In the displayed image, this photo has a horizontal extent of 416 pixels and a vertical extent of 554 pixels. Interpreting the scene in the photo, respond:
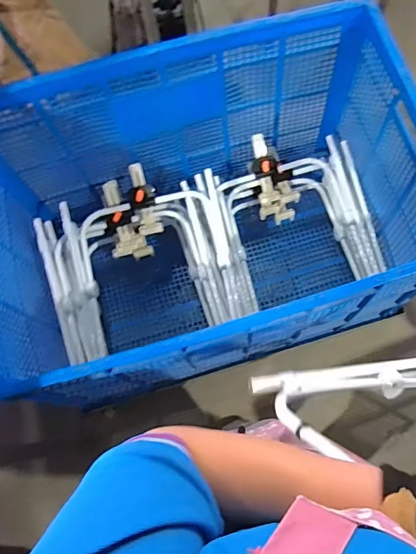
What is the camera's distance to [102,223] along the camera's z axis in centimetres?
134.3

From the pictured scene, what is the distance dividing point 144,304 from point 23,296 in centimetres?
40.7

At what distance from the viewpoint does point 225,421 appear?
4.541 ft

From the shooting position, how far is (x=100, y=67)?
114.5cm

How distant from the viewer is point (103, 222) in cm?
134.1

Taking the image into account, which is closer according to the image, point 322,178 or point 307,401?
point 307,401

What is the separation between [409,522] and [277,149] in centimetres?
136.8

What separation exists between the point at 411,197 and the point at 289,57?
49.0 centimetres

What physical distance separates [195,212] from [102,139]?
0.328 meters

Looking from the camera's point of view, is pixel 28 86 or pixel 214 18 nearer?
pixel 28 86

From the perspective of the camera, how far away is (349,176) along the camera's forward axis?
4.368ft

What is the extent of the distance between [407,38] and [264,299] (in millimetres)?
1255

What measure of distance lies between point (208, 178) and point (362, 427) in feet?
3.117

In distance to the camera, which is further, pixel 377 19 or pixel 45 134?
pixel 45 134

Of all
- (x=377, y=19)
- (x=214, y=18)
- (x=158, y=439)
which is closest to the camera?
(x=158, y=439)

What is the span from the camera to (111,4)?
1703mm

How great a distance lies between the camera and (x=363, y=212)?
1324 millimetres

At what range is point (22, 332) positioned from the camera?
1061 mm

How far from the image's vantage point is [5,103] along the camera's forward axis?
1.110 m

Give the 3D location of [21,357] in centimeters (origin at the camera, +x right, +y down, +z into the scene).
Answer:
(-42.4, 19.3, 99.1)

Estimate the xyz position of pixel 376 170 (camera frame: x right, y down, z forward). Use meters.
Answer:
(0.507, -0.311, 1.236)

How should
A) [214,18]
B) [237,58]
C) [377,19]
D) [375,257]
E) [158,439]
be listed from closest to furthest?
[158,439], [377,19], [237,58], [375,257], [214,18]

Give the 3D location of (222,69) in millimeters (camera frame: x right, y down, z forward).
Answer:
(45, -530, 1155)
